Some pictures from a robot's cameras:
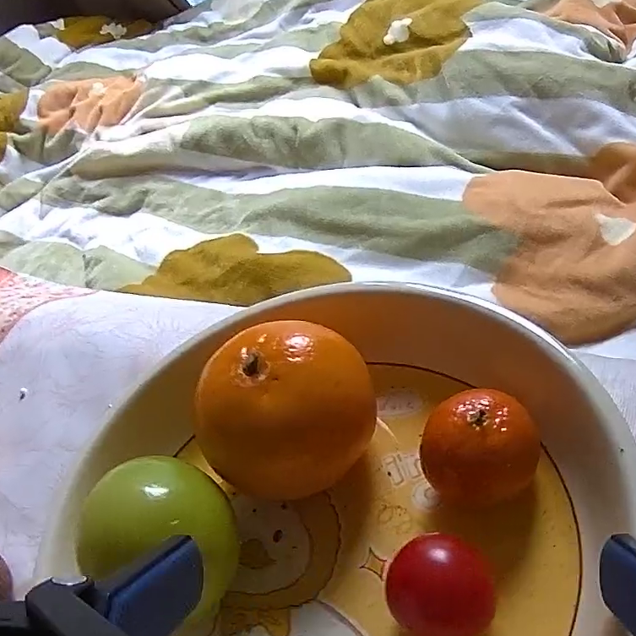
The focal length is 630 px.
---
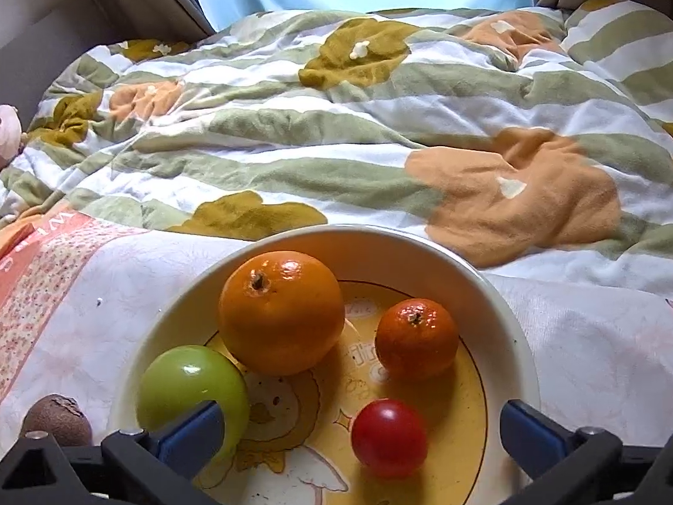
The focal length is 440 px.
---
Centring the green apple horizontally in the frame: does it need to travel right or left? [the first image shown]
right

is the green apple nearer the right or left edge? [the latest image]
left

